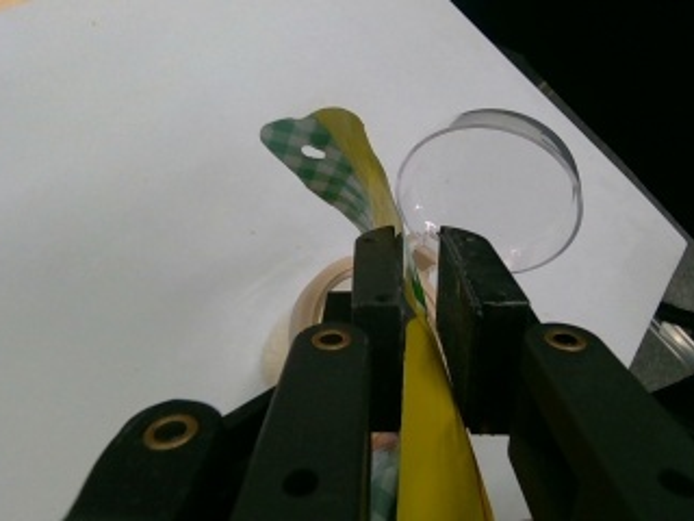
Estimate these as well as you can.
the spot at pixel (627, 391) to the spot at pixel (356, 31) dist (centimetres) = 42.1
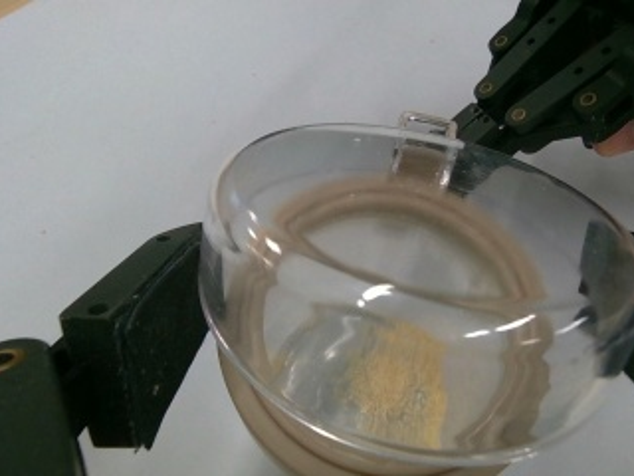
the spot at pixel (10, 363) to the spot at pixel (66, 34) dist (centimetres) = 30.4
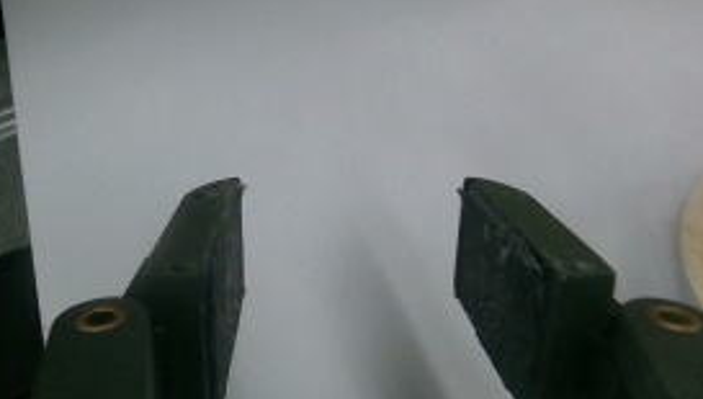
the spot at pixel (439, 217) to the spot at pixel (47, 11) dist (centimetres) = 19.8
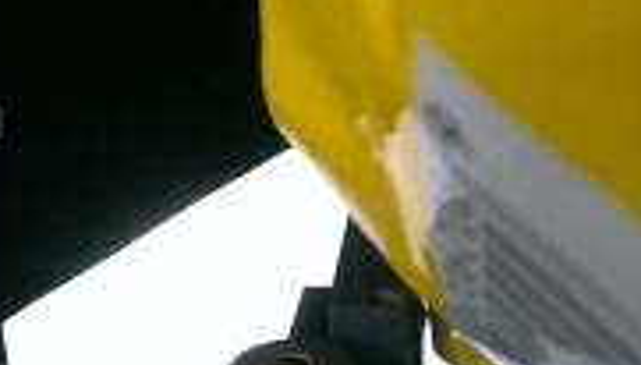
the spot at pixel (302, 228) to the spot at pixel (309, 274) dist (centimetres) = 2.9
